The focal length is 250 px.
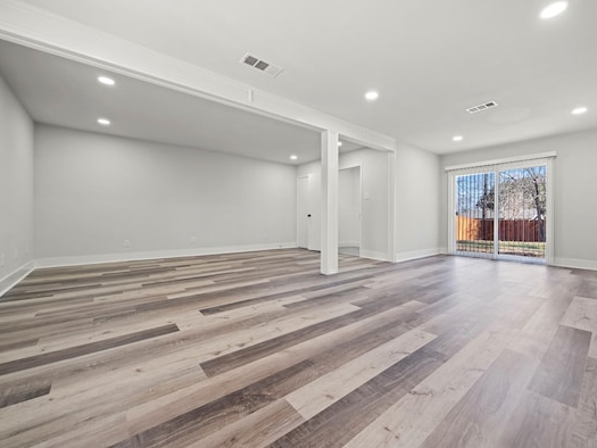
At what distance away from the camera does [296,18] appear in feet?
7.57

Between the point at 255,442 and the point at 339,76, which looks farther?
the point at 339,76

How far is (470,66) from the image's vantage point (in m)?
2.84

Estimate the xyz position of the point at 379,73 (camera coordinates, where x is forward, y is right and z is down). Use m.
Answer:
(3.08, 1.01, -1.83)

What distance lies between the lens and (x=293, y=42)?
2.61 meters

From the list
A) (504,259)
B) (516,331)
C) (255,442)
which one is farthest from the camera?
(504,259)

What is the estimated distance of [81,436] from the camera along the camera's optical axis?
1.16 metres

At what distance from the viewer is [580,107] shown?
12.0ft

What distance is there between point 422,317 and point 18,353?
3.20m

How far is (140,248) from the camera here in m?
5.92

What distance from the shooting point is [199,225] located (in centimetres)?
665

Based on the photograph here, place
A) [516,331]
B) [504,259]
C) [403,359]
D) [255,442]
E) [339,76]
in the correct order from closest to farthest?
[255,442] < [403,359] < [516,331] < [339,76] < [504,259]

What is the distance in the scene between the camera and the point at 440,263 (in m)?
5.26

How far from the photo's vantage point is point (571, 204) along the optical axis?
4.72 m

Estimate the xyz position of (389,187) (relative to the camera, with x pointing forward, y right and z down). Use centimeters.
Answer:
(561, 208, -82)

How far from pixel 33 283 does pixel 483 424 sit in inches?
209

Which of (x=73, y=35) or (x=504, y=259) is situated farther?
(x=504, y=259)

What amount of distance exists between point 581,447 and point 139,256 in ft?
22.3

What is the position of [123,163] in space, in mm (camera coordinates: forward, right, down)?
(5772, -3734, -1298)

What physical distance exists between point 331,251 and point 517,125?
418cm

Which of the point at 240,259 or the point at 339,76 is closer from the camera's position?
the point at 339,76

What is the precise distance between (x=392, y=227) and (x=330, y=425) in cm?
488

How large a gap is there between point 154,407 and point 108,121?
522cm
